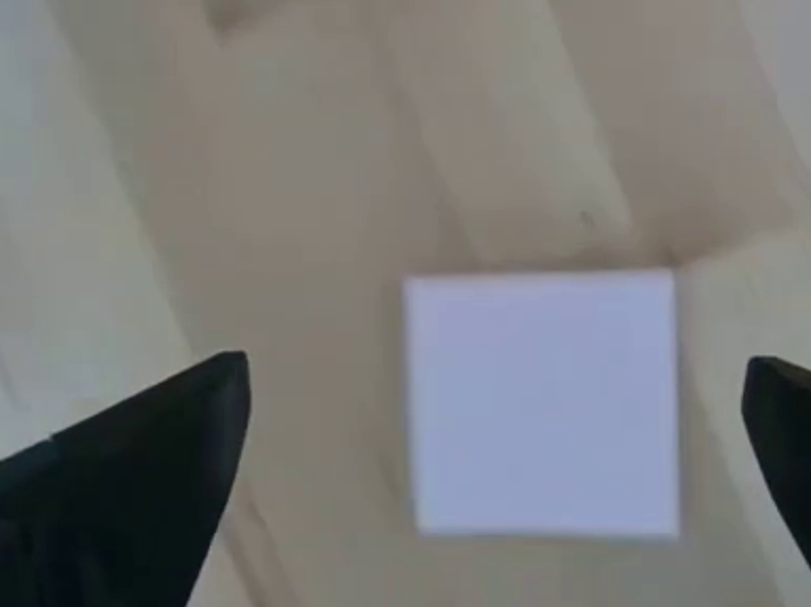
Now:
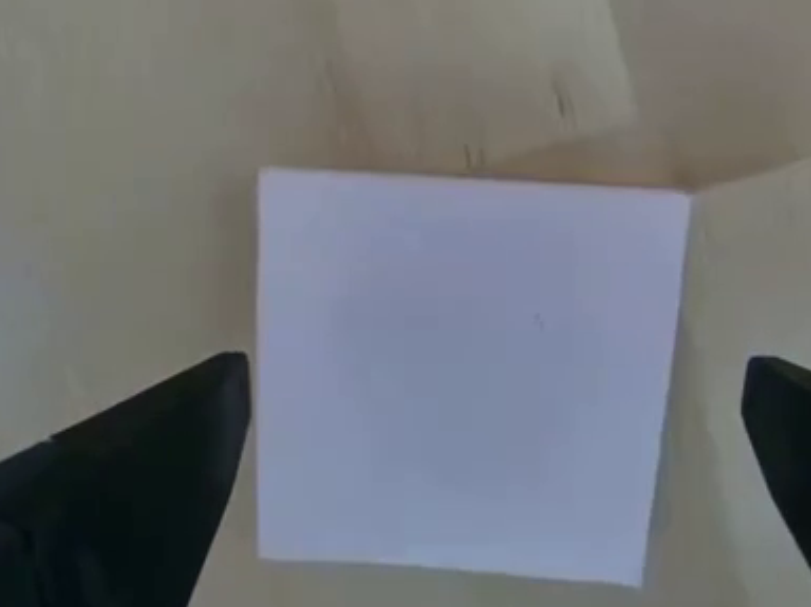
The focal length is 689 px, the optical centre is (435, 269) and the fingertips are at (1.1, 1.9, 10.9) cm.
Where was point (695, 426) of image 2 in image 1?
[700, 427]
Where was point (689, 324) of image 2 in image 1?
[686, 355]
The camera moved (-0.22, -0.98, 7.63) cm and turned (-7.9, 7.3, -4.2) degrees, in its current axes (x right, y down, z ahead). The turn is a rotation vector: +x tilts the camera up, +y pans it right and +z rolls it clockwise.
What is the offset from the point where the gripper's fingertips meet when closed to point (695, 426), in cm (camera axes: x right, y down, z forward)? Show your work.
Same point in image 1: (700, 427)
Lens distortion: small
Without the rotation = (700, 427) rotated by (7.9, -7.3, 4.2) degrees = (591, 340)
Parallax in x = 591 - 695 = -104 px
Pixels from centre = 591 - 435 = 156 px
Depth = (focal length × move right - pixels from centre × move ahead) / parallax = (689 × (-0.22) - 156 × 7.63) / (-104) = (-151.58 - 1190.28) / (-104) = -1341.86 / (-104) = 12.9 cm
Right of the camera = (x - centre x) × depth / focal length = (695 - 435) × 12.9 / 689 = 4.9 cm
Down from the camera = (y - centre y) × depth / focal length = (426 - 269) × 12.9 / 689 = 2.9 cm
Offset = (right, down, depth) - fingertips = (4.9, 2.9, 12.9) - (1.1, 1.9, 10.9) = (3.8, 1.0, 2.0) cm
If I closed now, would that point be between the fingertips? maybe
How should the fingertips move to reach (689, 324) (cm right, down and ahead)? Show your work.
Same point in image 1: (686, 355)
Lens distortion: small
Without the rotation = (686, 355) rotated by (7.9, -7.3, 4.2) degrees = (586, 272)
Parallax in x = 586 - 689 = -103 px
Pixels from centre = 586 - 435 = 151 px
Depth = (focal length × move right - pixels from centre × move ahead) / parallax = (689 × (-0.22) - 151 × 7.63) / (-103) = (-151.58 - 1152.13) / (-103) = -1303.71 / (-103) = 12.7 cm
Right of the camera = (x - centre x) × depth / focal length = (689 - 435) × 12.7 / 689 = 4.7 cm
Down from the camera = (y - centre y) × depth / focal length = (324 - 269) × 12.7 / 689 = 1.0 cm
Offset = (right, down, depth) - fingertips = (4.7, 1.0, 12.7) - (1.1, 1.9, 10.9) = (3.6, -0.9, 1.8) cm
If I closed now, would that point be between the fingertips? no
